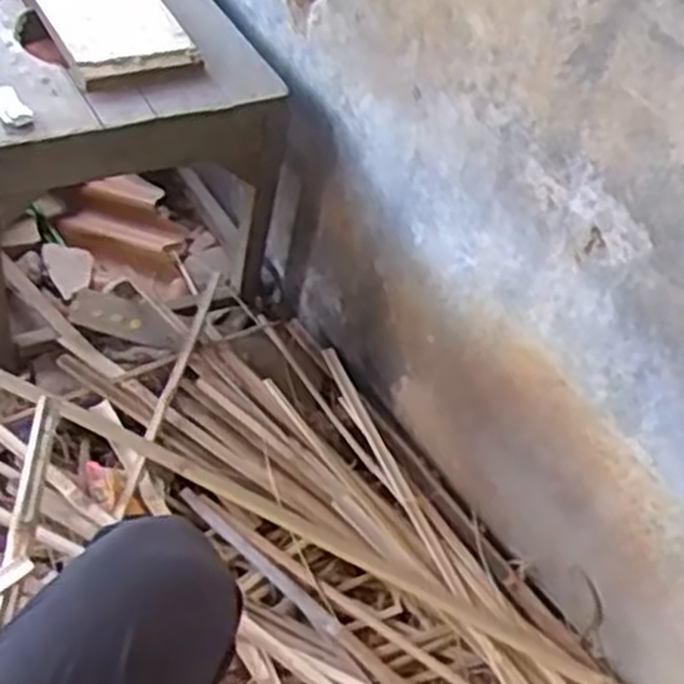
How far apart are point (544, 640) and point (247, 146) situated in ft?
2.235

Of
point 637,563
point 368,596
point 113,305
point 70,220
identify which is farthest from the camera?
point 70,220

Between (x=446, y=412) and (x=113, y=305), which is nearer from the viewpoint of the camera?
(x=446, y=412)

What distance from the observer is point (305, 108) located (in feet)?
3.880

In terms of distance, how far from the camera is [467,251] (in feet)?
3.327

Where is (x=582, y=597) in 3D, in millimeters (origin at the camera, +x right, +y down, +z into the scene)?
(270, 287, 1047)

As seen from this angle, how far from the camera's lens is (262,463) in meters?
1.166

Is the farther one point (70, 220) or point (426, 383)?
point (70, 220)

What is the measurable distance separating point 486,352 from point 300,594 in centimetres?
35.6

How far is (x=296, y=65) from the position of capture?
3.776ft

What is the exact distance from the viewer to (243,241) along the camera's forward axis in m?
1.348

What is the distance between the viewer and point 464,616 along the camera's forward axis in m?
1.042

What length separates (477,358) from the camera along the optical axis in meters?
1.072

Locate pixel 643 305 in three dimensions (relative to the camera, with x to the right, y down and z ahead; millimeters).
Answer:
(270, -33, 836)

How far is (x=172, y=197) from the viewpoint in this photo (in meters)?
1.491

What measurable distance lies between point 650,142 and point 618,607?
518 mm

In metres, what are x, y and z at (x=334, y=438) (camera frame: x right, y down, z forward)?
(-0.010, 0.129, 1.234)

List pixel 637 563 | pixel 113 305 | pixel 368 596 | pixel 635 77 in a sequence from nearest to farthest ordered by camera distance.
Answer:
pixel 635 77 < pixel 637 563 < pixel 368 596 < pixel 113 305

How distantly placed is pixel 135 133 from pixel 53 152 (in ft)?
0.303

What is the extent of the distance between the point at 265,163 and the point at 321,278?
0.663 feet

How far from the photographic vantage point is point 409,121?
1.024 metres

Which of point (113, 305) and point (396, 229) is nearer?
point (396, 229)

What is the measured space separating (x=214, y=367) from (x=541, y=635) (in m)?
0.527
